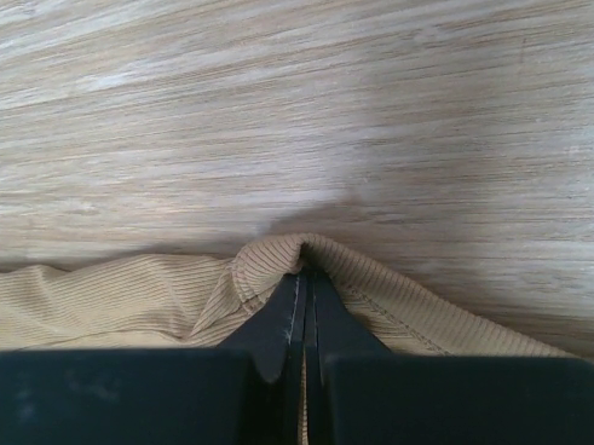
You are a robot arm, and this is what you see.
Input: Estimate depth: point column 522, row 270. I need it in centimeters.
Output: 12.3
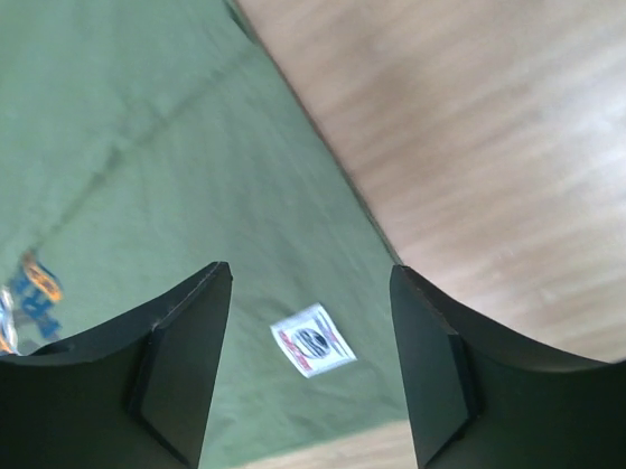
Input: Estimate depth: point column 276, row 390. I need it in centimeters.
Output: 29.8
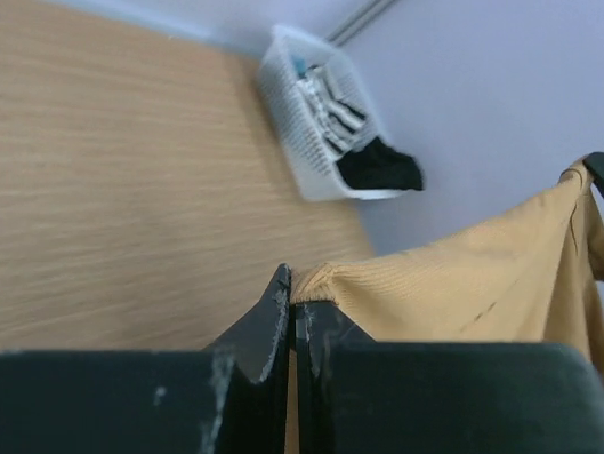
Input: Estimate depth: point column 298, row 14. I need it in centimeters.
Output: 85.6
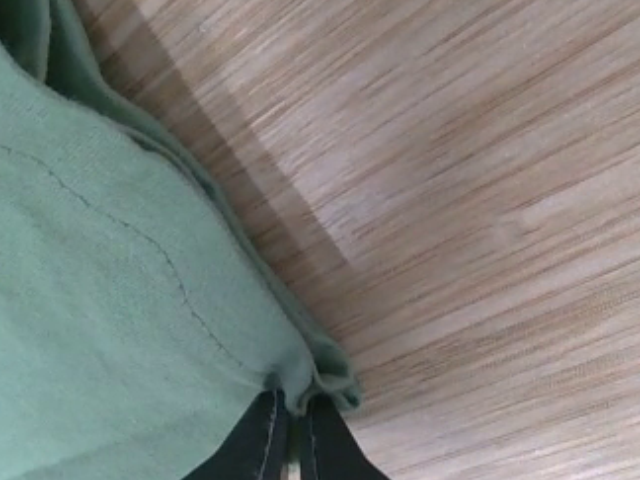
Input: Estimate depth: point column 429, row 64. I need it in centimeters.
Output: 11.6
